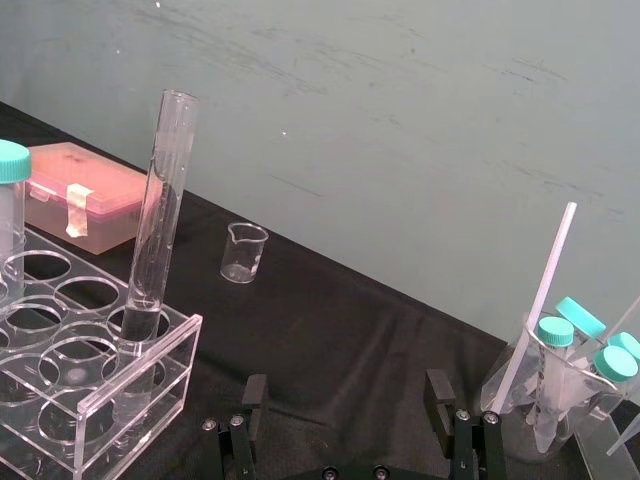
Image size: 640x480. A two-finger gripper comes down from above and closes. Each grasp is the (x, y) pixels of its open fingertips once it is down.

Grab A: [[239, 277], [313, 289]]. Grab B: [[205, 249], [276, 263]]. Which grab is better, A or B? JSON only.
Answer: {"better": "B", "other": "slips"}

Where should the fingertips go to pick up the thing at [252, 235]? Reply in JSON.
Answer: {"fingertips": [[211, 250], [271, 264]]}

